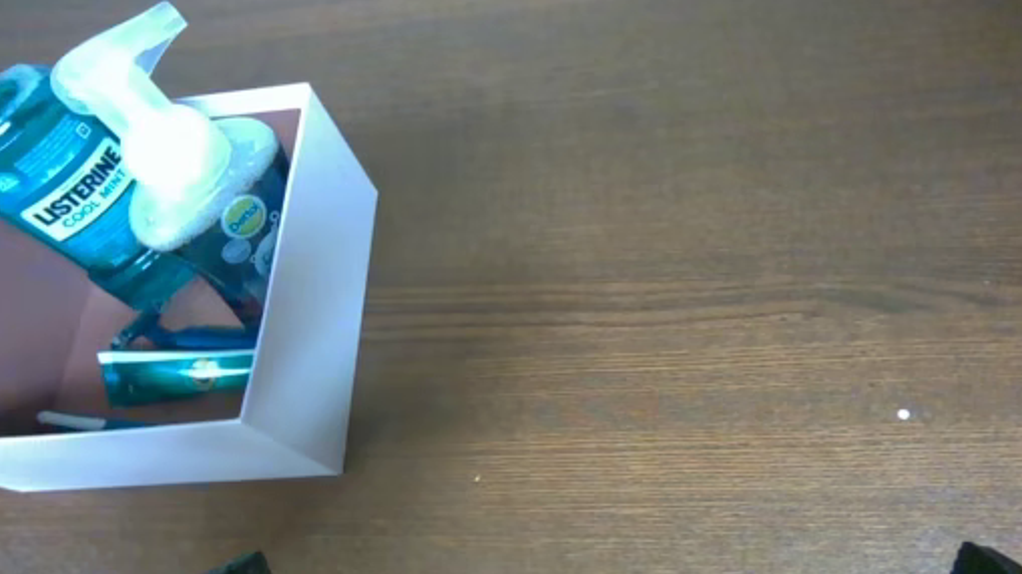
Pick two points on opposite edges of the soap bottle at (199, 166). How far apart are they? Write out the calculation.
True size: about 7.3 cm
Edge pixels: (131, 204), (268, 128)
Size in the image = sqrt((268 - 131)^2 + (204 - 128)^2) = 157 px
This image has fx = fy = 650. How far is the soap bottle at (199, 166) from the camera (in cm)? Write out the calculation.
Depth = focal length * true size / size in the image = 650 * 7.3 / 157 = 30.2 cm
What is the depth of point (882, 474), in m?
0.320
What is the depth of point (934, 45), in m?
0.432
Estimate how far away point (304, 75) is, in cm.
48.7
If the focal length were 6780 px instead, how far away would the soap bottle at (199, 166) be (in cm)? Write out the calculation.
Depth = focal length * true size / size in the image = 6780 * 7.3 / 157 = 315.2 cm
